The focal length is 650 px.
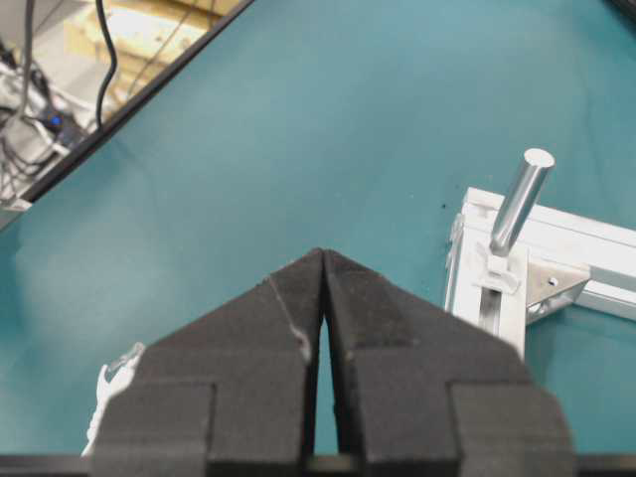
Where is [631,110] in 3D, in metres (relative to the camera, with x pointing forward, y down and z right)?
(0.424, -0.090, 0.209)

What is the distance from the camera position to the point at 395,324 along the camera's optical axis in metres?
0.093

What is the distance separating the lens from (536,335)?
292 mm

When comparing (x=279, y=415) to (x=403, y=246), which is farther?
(x=403, y=246)

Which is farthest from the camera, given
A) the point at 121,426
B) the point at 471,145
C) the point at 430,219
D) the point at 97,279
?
the point at 471,145

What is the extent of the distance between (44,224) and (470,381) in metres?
0.265

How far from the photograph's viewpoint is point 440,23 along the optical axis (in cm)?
47.2

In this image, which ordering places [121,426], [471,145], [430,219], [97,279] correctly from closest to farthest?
[121,426] → [97,279] → [430,219] → [471,145]

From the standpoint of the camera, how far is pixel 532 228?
29.7cm

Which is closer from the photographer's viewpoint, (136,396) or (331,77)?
(136,396)

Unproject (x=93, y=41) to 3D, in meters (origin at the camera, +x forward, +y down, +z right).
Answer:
(0.391, -0.125, -0.133)

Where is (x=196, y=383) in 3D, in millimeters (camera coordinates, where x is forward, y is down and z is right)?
(76, 16, -14)

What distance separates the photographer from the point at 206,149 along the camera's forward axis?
34.8 centimetres

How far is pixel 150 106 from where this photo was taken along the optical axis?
36.6 cm

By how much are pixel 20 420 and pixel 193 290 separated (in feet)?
0.280

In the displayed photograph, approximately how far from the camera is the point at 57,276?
28.1 centimetres

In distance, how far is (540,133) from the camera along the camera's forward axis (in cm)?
39.5

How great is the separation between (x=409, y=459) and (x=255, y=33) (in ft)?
1.323

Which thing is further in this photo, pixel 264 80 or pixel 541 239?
pixel 264 80

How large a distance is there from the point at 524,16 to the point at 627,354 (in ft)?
0.998

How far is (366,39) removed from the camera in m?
0.445

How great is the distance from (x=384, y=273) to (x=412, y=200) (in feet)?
0.184

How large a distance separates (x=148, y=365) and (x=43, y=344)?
0.201 metres
